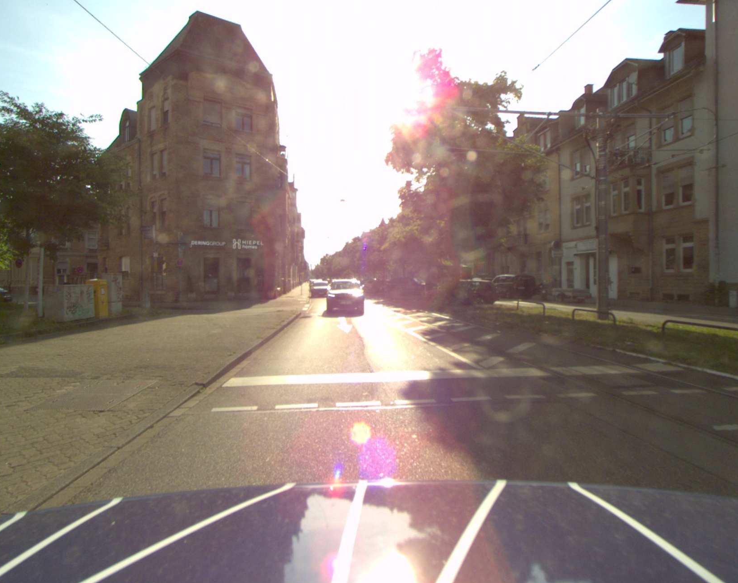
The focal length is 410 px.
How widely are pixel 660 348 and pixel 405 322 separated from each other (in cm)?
857

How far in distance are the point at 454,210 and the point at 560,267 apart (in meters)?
16.9

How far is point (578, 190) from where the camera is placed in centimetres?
2981

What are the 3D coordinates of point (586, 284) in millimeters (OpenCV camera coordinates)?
(15670, -577, 29739)

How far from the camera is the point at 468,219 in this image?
1969cm

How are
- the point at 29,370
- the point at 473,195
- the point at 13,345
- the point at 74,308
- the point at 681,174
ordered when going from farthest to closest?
the point at 681,174, the point at 473,195, the point at 74,308, the point at 13,345, the point at 29,370

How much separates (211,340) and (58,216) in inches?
335

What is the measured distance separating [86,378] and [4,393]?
3.30ft

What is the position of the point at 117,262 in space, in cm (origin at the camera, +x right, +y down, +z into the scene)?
(-2062, -240, 3319)

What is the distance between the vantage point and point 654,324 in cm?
1463

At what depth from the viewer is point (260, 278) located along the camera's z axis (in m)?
30.1

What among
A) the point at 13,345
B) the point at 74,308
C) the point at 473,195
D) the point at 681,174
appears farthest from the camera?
the point at 681,174

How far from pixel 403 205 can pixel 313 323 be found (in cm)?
1081

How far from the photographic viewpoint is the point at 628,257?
1000 inches

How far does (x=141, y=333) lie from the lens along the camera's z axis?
11388 millimetres

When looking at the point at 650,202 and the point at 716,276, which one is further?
the point at 650,202

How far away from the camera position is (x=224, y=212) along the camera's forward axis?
28556mm

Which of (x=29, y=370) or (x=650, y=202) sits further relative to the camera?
(x=650, y=202)

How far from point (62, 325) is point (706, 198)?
27.2 meters

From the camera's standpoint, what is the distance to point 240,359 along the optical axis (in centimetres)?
787

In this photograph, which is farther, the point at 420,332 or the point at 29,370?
the point at 420,332

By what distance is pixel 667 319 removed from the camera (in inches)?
663

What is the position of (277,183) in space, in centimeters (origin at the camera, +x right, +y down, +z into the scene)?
(-718, -843, 3156)
